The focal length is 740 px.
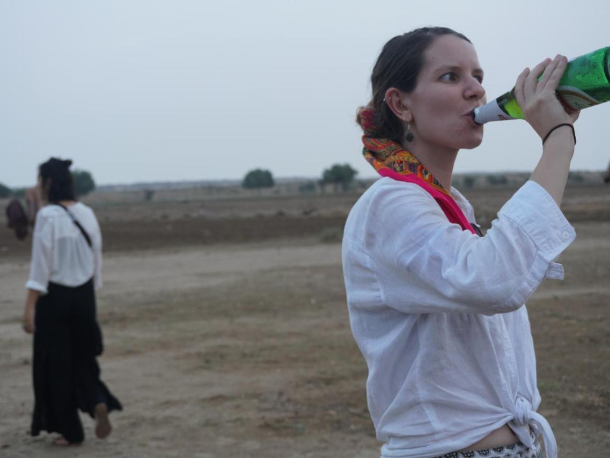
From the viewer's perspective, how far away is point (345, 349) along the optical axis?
864 cm

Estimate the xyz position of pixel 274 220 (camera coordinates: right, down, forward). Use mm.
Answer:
(-1450, -413, 35678)

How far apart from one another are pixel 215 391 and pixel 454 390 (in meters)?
5.80

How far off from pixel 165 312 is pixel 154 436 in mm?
5818

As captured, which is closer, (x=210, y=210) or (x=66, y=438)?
(x=66, y=438)

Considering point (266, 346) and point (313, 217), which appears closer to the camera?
point (266, 346)

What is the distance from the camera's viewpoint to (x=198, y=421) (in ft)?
21.1

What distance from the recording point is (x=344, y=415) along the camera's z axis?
6303mm

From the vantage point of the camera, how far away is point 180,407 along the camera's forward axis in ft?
22.4

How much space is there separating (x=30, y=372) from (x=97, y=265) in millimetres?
3032

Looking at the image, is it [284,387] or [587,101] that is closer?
[587,101]

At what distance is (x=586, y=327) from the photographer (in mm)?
8875

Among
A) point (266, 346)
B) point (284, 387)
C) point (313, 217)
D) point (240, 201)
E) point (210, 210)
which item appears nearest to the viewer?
point (284, 387)

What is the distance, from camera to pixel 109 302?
13125 mm

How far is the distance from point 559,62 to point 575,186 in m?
79.3

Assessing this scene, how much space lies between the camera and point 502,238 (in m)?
1.58

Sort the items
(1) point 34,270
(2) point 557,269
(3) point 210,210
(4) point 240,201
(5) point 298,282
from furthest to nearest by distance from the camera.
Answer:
(4) point 240,201 → (3) point 210,210 → (5) point 298,282 → (1) point 34,270 → (2) point 557,269

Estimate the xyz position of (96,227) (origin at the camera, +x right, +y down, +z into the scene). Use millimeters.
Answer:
(-1723, -9, 6098)

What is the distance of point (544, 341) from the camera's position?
328 inches

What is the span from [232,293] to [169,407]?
6.41 meters

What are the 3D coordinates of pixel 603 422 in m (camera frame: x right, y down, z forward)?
(2.28, 1.48, 5.68)

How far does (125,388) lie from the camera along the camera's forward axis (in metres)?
7.57

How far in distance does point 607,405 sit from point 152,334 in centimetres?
615
